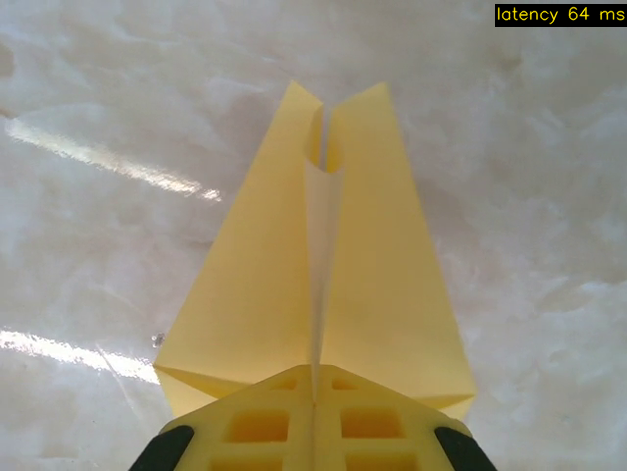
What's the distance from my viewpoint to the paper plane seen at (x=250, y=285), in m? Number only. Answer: 0.157
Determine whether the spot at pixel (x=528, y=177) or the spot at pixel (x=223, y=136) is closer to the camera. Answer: spot at pixel (x=223, y=136)
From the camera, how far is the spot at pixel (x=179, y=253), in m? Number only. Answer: 0.157
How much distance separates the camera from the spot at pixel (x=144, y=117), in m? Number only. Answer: 0.148
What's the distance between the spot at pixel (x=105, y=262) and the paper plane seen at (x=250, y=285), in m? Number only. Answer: 0.058
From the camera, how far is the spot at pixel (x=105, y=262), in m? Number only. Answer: 0.153
